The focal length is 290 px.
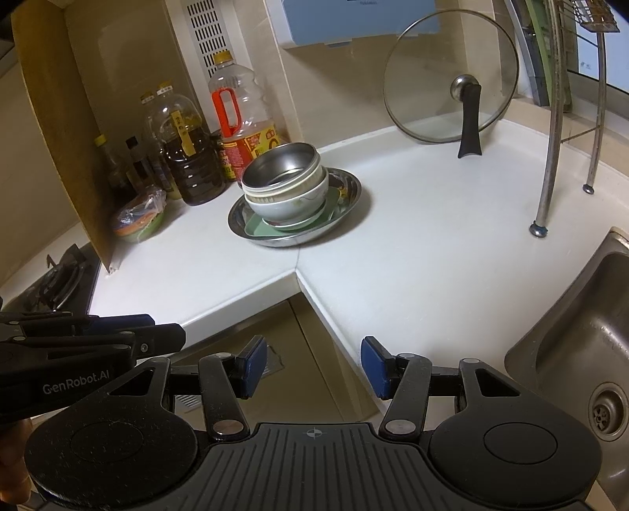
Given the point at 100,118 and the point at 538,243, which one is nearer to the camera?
the point at 538,243

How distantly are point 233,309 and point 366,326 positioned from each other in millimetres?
181

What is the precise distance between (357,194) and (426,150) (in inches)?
11.68

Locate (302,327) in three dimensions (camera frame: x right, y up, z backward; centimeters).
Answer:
(-1.2, -9.7, -49.5)

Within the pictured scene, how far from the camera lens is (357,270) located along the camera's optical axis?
1.186 feet

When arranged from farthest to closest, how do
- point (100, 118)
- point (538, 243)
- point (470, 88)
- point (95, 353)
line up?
1. point (100, 118)
2. point (470, 88)
3. point (538, 243)
4. point (95, 353)

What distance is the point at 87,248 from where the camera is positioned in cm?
64.3

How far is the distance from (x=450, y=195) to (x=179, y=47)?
0.685 meters

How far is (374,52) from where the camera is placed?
45.0 centimetres

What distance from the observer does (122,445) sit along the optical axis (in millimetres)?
43

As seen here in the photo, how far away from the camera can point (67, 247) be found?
2.250 ft

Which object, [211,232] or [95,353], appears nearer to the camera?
[95,353]

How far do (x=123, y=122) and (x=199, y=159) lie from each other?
0.316 m

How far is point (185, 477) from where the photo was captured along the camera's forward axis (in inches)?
1.57

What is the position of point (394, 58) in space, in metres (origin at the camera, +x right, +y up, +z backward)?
(0.175, 0.436, -0.470)

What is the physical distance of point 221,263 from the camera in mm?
440

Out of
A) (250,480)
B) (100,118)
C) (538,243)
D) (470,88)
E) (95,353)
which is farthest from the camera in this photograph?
(100,118)

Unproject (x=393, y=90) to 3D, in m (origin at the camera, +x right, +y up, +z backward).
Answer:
(0.176, 0.377, -0.515)

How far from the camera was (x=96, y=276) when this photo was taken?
21.03 inches

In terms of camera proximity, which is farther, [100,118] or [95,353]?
[100,118]

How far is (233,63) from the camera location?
1.470 ft

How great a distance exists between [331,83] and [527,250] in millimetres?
438

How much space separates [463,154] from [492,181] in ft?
0.389
